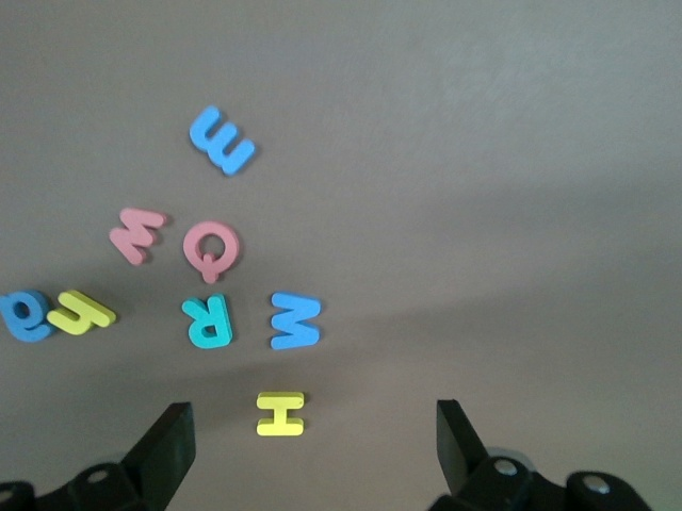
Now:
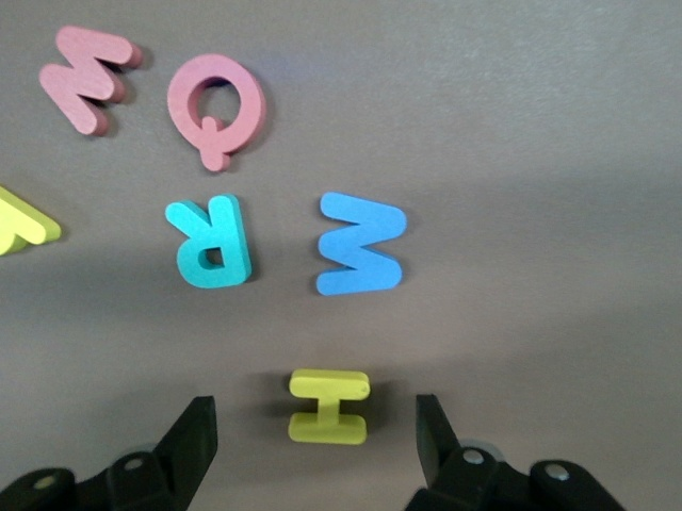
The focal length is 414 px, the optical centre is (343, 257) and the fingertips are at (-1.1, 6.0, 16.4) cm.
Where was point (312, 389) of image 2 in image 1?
[270, 404]
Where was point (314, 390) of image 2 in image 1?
[271, 404]
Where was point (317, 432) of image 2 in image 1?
[274, 429]
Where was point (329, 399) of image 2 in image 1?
[280, 409]
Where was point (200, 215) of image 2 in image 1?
[202, 307]
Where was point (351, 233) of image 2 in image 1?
[289, 315]
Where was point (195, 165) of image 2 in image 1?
[199, 278]
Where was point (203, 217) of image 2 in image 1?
[204, 308]
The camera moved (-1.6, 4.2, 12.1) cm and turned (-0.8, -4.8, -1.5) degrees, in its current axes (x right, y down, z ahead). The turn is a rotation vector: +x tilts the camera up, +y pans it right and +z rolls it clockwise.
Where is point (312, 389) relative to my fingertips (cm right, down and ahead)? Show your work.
In image 1: (270, 404)
Lens distortion: small
With the camera's turn undone = (270, 404) rotated by (0.8, 4.8, 1.5) degrees = (302, 394)
Disparity in x = 302 - 312 = -10 px
Pixels from centre = 302 - 343 = -41 px
Depth = (focal length · move right - pixels from centre · move ahead) / disparity = (414 · (-1.6) - (-41) · 12.1) / (-10) = (-662.4 - (-496.1)) / (-10) = -166.3 / (-10) = 16.6 cm
Right of the camera = (x - centre x) · depth / focal length = (312 - 343) · 16.6 / 414 = -1.2 cm
Down from the camera = (y - centre y) · depth / focal length = (389 - 257) · 16.6 / 414 = 5.3 cm
From the fingertips = (right, down, depth) - fingertips = (-1.2, 5.3, 16.6) - (-1.1, 6.0, 16.4) = (-0.1, -0.7, 0.2) cm
Is that point where the fingertips would close? yes
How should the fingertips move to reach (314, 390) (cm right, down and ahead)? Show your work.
In image 1: (271, 404)
Lens distortion: small
With the camera's turn undone = (271, 404) rotated by (0.8, 4.8, 1.5) degrees = (303, 394)
Disparity in x = 303 - 314 = -11 px
Pixels from centre = 303 - 343 = -40 px
Depth = (focal length · move right - pixels from centre · move ahead) / disparity = (414 · (-1.6) - (-40) · 12.1) / (-11) = (-662.4 - (-484)) / (-11) = -178.4 / (-11) = 16.2 cm
Right of the camera = (x - centre x) · depth / focal length = (314 - 343) · 16.2 / 414 = -1.1 cm
Down from the camera = (y - centre y) · depth / focal length = (390 - 257) · 16.2 / 414 = 5.2 cm
From the fingertips = (right, down, depth) - fingertips = (-1.1, 5.2, 16.2) - (-1.1, 6.0, 16.4) = (0.0, -0.8, -0.2) cm
Is that point where the fingertips would close? yes
